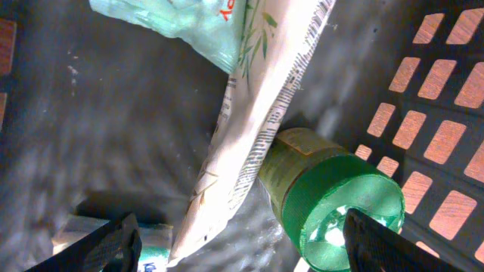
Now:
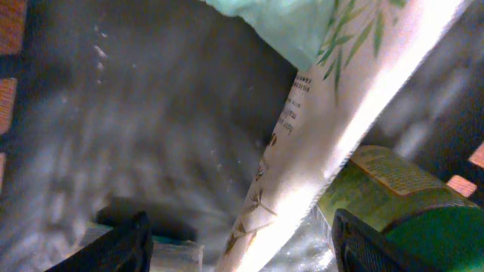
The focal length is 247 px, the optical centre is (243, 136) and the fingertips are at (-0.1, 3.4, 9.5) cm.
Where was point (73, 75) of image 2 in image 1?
[52, 90]
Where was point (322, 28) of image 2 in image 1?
[237, 42]
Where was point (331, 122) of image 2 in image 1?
[246, 104]
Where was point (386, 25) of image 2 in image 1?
[268, 38]
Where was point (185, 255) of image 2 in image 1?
[157, 234]
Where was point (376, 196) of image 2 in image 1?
[292, 159]
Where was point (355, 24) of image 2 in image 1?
[253, 38]
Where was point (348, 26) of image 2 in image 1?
[250, 40]
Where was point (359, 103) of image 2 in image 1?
[260, 89]
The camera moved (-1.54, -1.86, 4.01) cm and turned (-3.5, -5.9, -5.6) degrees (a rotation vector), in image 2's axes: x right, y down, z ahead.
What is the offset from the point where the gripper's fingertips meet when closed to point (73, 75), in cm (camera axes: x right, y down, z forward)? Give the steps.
In image 1: (52, 90)
Lens distortion: small
Corrected for the turn = (52, 90) rotated by (3.5, 5.9, 5.6) degrees = (93, 62)
Shift in x = 93 - 73 = 20 px
Pixels from centre = 93 - 243 = -150 px
Depth = (focal length * move right - pixels from centre * move ahead) / shift = (247 * (-1.54) - (-150) * 4.01) / 20 = (-380.38 - (-601.5)) / 20 = 221.12 / 20 = 11.1 cm
Right of the camera = (x - centre x) * depth / focal length = (73 - 243) * 11.1 / 247 = -7.6 cm
Down from the camera = (y - centre y) * depth / focal length = (75 - 136) * 11.1 / 247 = -2.7 cm
From the fingertips = (right, down, depth) - fingertips = (-7.6, -2.7, 11.1) - (-0.1, 3.4, 9.5) = (-7.5, -6.1, 1.6) cm
If I closed now, would that point be between the fingertips? no
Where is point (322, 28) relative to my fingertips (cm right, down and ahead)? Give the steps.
In image 1: (237, 42)
Lens distortion: small
Corrected for the turn = (237, 42) rotated by (3.5, 5.9, 5.6) degrees = (273, 25)
Shift in x = 273 - 322 = -49 px
Pixels from centre = 273 - 243 = 30 px
Depth = (focal length * move right - pixels from centre * move ahead) / shift = (247 * (-1.54) - 30 * 4.01) / (-49) = (-380.38 - 120.3) / (-49) = -500.68 / (-49) = 10.2 cm
Right of the camera = (x - centre x) * depth / focal length = (322 - 243) * 10.2 / 247 = 3.3 cm
Down from the camera = (y - centre y) * depth / focal length = (28 - 136) * 10.2 / 247 = -4.5 cm
From the fingertips = (right, down, depth) - fingertips = (3.3, -4.5, 10.2) - (-0.1, 3.4, 9.5) = (3.4, -7.9, 0.7) cm
If I closed now, would that point be between the fingertips? no
